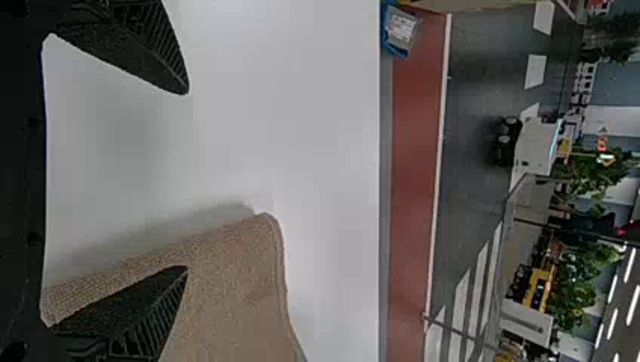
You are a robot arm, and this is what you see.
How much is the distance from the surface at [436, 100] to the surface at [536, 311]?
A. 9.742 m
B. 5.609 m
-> B. 5.609 m
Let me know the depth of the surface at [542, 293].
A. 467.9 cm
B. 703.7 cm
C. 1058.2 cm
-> B. 703.7 cm
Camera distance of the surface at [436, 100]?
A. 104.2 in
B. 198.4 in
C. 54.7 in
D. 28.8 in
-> A. 104.2 in
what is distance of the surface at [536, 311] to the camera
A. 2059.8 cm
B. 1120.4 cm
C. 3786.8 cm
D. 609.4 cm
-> D. 609.4 cm
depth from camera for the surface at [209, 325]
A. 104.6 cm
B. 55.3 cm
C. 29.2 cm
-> C. 29.2 cm
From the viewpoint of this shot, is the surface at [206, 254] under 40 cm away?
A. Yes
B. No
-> A. Yes
